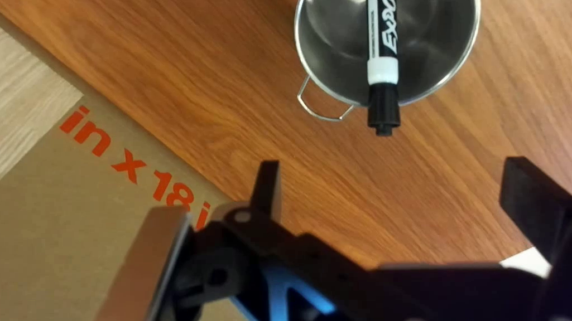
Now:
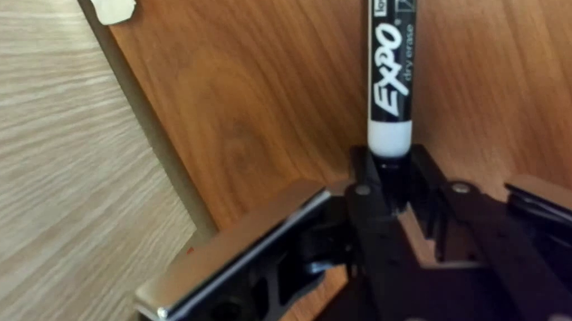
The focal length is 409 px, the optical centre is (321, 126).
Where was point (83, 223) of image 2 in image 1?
out of view
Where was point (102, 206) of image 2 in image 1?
[0, 87]
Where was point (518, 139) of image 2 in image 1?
out of view
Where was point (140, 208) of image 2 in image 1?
[31, 86]
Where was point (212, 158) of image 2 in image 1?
[68, 46]
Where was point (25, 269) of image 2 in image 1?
out of view
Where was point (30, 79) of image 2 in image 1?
out of view
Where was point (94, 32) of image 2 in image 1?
out of view
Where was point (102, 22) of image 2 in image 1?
out of view
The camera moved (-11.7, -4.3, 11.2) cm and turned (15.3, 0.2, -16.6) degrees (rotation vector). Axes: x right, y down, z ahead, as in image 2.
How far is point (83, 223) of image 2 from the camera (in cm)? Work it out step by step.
In image 1: out of view, so can't triangulate
Estimated depth ~ 14.2 cm
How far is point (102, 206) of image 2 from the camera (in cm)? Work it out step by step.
In image 1: (0, 87)
Lens distortion: small
Without the rotation = (0, 87) rotated by (-15.3, -0.2, 16.6) degrees = (13, 106)
Shift in y = 106 - 206 = -100 px
Pixels from centre = 106 - 126 = -20 px
Depth = (focal length * move down - pixels from centre * move ahead) / shift = (409 * (-4.3) - (-20) * 11.2) / (-100) = (-1758.7 - (-224)) / (-100) = -1534.7 / (-100) = 15.3 cm
